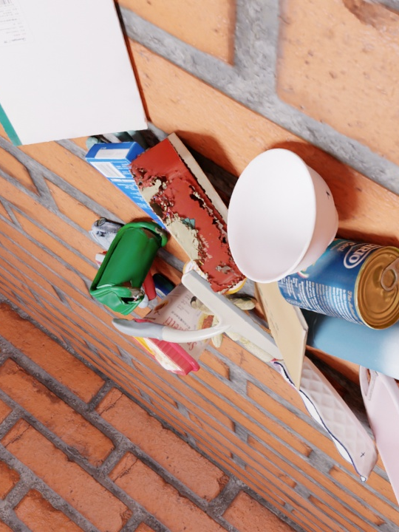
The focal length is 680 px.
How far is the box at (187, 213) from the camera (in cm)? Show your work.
Endpoints: (149, 148), (241, 287)
True size ≈ 18.1 cm
Size in pixels = √((241 - 149)² + (287 - 148)²) = 167 px
Depth = focal length · true size / size in pixels = 680 · 18.1 / 167 = 73.7 cm
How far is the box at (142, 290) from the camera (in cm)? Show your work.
Endpoints: (102, 252), (149, 307)
True size ≈ 12.4 cm
Size in pixels = √((149 - 102)² + (307 - 252)²) = 72 px
Depth = focal length · true size / size in pixels = 680 · 12.4 / 72 = 117.1 cm
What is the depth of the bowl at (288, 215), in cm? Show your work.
Endpoints: (273, 148), (273, 282)
True size ≈ 12.1 cm
Size in pixels = 282 - 148 = 134 px
Depth = focal length · true size / size in pixels = 680 · 12.1 / 134 = 61.4 cm
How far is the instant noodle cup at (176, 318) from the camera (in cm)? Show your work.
Endpoints: (146, 314), (199, 368)
True size ≈ 12.1 cm
Size in pixels = √((199 - 146)² + (368 - 314)²) = 76 px
Depth = focal length · true size / size in pixels = 680 · 12.1 / 76 = 108.3 cm
